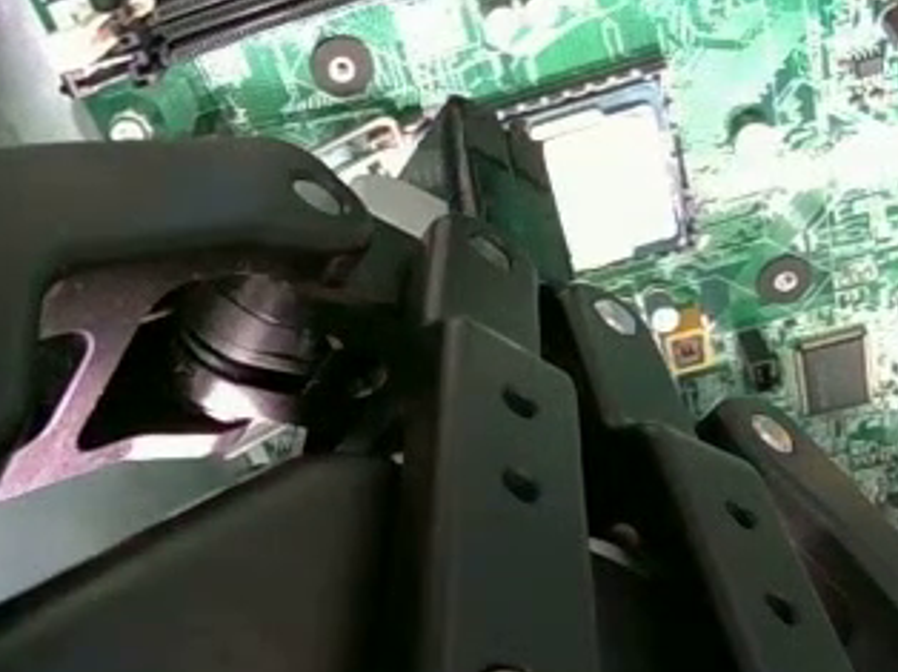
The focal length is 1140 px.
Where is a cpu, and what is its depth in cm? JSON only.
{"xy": [622, 184], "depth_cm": 22.5}
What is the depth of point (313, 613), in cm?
7.8
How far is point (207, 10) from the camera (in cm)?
20.4
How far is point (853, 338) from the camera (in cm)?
25.4
